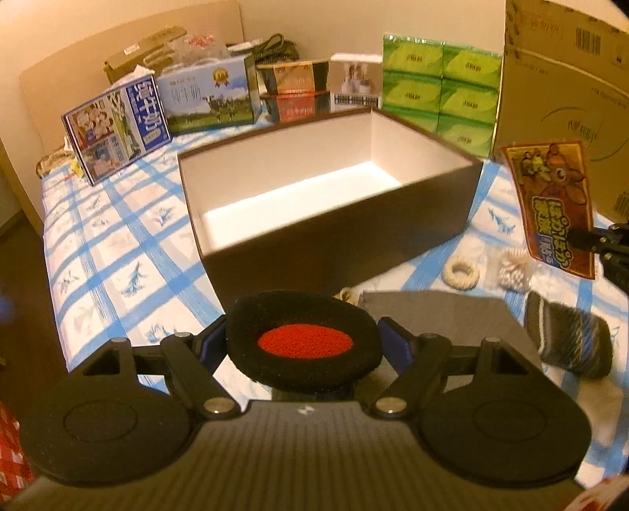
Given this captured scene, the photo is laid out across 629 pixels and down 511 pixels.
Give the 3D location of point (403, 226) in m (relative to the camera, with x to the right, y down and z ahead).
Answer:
(0.105, -0.025, 0.302)

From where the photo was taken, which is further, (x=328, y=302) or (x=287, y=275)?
(x=287, y=275)

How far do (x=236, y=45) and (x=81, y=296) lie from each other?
1.41 metres

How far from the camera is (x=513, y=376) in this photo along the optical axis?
60 millimetres

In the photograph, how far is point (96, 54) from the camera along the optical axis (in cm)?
88.6

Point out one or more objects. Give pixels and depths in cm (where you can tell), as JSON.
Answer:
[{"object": "flat grey cloth", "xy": [436, 318], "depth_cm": 24.6}, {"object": "big dark box", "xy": [337, 232], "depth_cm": 26.3}, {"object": "small white ring", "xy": [461, 271]}, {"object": "rolled striped sock", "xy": [569, 337]}, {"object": "tall cardboard box", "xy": [562, 98]}]

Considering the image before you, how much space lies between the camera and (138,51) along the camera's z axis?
0.94 metres

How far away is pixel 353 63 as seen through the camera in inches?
22.31

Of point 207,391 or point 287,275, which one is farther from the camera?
point 287,275

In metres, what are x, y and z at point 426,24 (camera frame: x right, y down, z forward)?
(0.470, -0.873, 0.816)

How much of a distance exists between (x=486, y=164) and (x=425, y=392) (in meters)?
0.62

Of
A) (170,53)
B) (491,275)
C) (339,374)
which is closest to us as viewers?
(339,374)

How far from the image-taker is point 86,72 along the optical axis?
0.90 meters

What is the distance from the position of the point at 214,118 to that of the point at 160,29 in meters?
0.97

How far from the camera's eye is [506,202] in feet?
1.40

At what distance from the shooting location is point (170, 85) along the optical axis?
0.68 m

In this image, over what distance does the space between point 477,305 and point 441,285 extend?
0.07 metres

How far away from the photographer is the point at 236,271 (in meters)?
0.24
